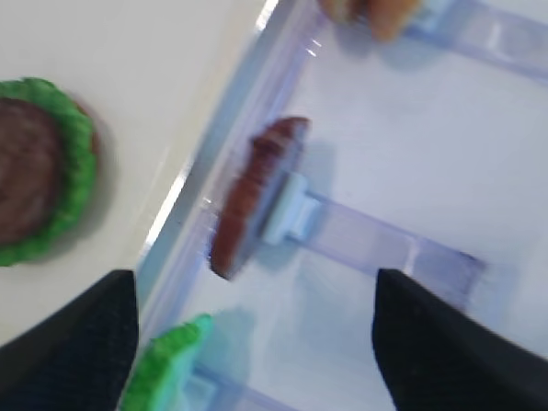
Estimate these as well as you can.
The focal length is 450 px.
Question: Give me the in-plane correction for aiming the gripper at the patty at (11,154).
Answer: 138 mm left, 1 mm up

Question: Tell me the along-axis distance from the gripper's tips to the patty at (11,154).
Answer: 147 mm

